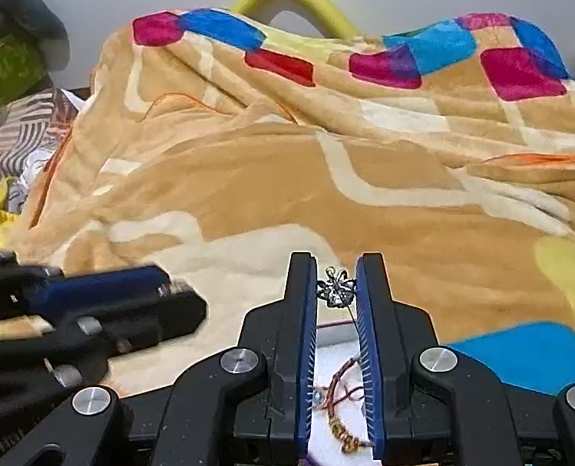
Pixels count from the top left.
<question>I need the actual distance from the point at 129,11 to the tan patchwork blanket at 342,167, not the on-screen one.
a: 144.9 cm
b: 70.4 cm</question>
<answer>a</answer>
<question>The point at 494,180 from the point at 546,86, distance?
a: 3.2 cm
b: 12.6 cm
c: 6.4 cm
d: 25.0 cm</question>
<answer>d</answer>
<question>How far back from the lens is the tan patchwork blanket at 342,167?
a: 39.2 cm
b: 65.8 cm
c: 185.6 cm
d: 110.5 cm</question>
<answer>a</answer>
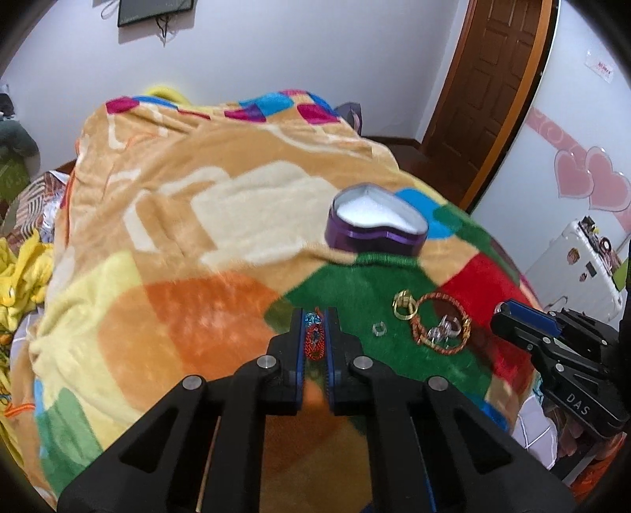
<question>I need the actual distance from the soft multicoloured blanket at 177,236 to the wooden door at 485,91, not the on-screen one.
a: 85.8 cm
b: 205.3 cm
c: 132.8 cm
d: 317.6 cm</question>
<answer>b</answer>
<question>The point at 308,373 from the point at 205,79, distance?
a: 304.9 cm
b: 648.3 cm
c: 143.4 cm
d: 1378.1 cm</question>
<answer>c</answer>
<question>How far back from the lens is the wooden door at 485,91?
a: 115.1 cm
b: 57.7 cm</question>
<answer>a</answer>
